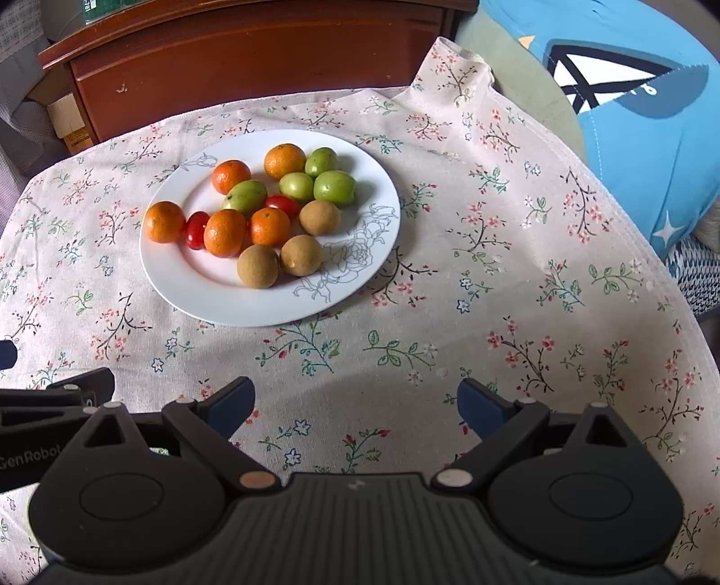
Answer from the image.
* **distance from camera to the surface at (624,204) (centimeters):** 16.0
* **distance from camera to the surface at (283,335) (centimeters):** 20.2
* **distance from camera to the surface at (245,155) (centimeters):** 27.7
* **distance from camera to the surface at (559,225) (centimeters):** 22.4
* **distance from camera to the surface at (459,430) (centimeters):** 17.9
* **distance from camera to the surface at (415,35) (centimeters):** 28.6
